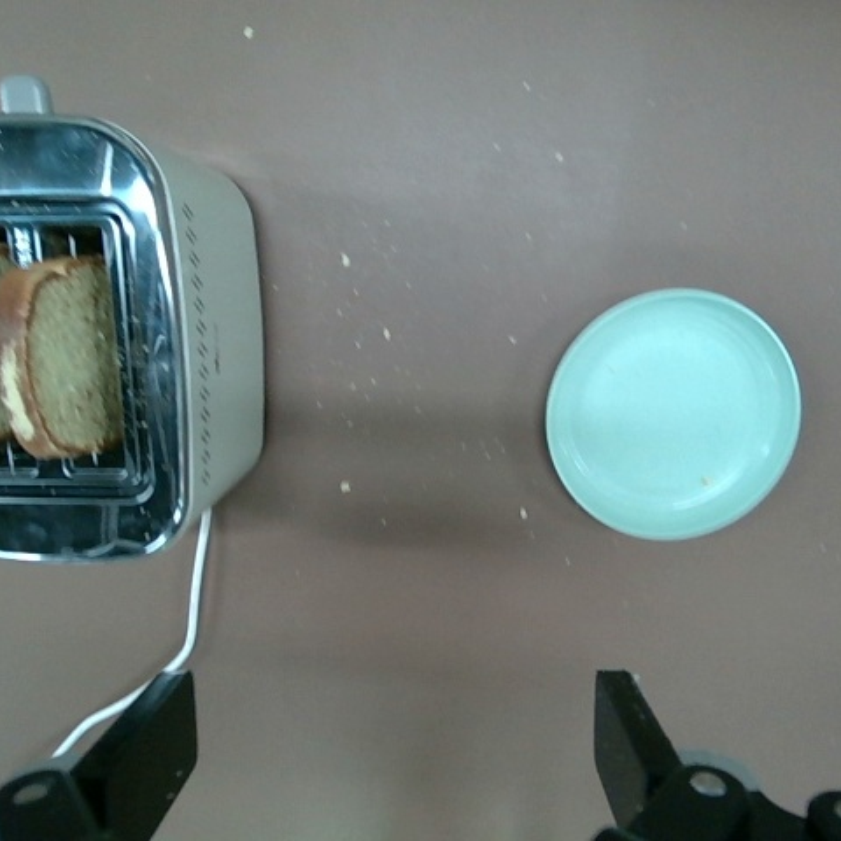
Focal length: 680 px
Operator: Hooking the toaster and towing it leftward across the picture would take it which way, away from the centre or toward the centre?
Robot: away from the centre
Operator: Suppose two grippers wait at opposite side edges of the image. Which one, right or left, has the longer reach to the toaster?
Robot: right
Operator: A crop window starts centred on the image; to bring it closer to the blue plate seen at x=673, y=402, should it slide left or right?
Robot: right
